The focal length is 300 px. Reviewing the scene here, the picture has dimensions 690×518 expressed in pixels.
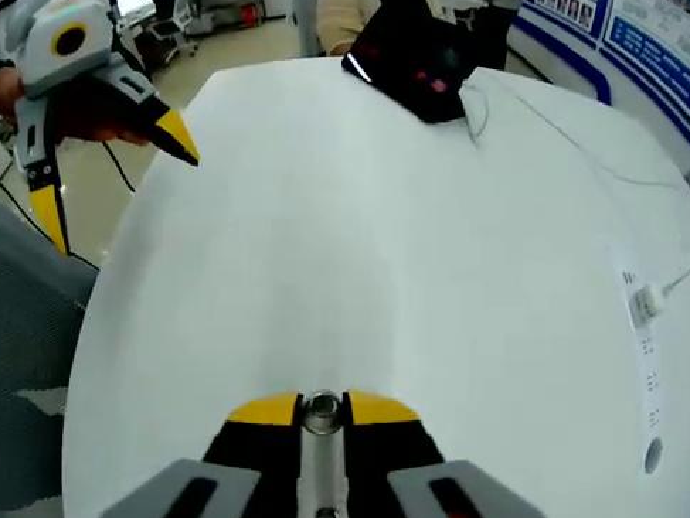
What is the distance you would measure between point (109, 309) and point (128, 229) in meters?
0.096

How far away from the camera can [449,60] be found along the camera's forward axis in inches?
12.04

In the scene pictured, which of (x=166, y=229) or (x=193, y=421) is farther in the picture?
(x=166, y=229)

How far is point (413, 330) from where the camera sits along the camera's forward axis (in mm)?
213

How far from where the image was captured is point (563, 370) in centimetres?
18.7

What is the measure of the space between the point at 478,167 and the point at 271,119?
0.268 m

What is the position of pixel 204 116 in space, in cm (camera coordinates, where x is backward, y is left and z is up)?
(-37.5, 20.8, 21.5)

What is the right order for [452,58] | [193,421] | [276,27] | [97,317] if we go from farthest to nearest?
[276,27] > [452,58] > [97,317] > [193,421]

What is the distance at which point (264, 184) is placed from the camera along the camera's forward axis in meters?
0.292

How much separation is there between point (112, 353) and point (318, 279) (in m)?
0.199

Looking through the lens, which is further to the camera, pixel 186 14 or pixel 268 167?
pixel 186 14

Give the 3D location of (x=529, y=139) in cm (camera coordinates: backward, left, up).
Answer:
(-34.1, -26.5, 16.7)

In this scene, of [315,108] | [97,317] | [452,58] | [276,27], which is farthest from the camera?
[276,27]

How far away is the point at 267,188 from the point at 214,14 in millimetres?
4431

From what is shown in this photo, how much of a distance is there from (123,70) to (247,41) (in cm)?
352.3

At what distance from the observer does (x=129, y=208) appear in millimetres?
283

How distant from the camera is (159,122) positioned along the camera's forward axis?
0.165 m

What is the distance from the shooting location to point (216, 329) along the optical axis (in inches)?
8.38

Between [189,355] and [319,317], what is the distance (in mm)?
108

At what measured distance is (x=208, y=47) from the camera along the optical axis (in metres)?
2.666

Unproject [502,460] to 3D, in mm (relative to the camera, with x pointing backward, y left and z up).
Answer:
(-157, -117, -146)

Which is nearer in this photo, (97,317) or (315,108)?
(97,317)

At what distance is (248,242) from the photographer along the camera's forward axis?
25.5 centimetres
